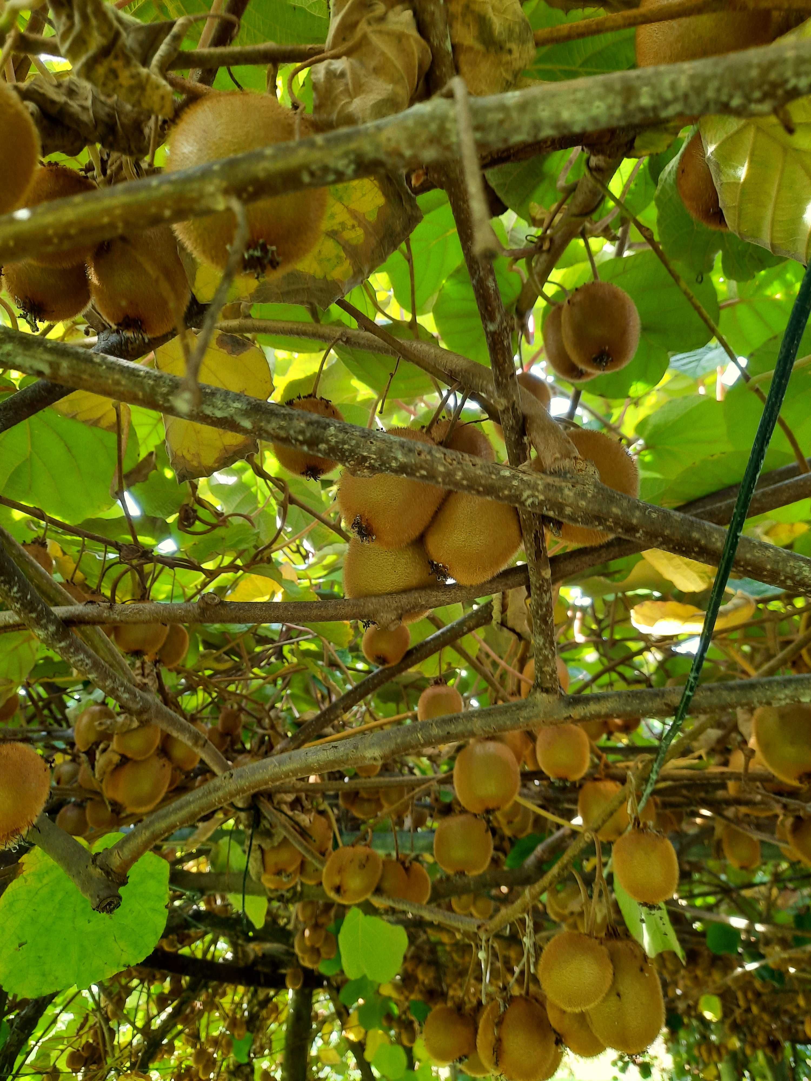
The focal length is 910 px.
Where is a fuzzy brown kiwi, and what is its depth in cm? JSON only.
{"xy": [264, 215], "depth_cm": 30.9}
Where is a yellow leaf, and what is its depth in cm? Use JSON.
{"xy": [227, 376], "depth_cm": 55.9}
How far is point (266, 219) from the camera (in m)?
0.310
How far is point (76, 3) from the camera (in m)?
0.288
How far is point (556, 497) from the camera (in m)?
0.371
